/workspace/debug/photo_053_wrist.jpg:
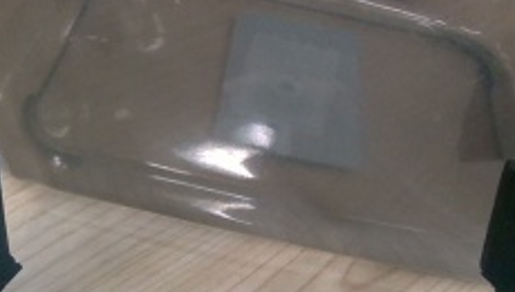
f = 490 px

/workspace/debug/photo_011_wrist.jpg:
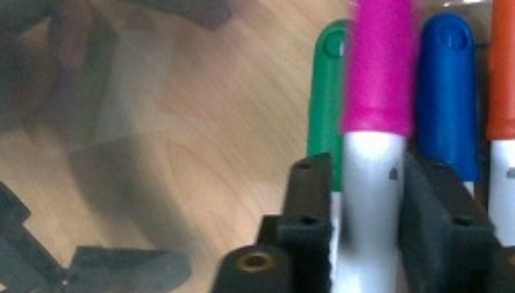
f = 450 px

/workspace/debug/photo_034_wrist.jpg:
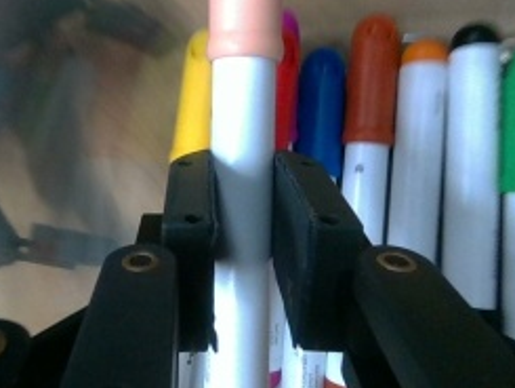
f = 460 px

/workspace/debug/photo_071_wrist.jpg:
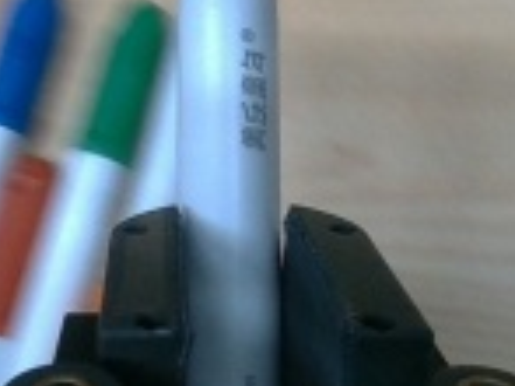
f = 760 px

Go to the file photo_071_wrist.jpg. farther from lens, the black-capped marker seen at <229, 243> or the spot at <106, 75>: the spot at <106, 75>
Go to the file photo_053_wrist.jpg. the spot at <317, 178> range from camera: 17 cm
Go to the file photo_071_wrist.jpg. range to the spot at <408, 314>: 8 cm
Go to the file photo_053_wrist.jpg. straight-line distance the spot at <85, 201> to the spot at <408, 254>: 10 cm
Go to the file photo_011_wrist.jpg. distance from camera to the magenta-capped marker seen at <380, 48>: 10 cm
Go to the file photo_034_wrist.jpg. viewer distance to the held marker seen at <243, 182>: 10 cm
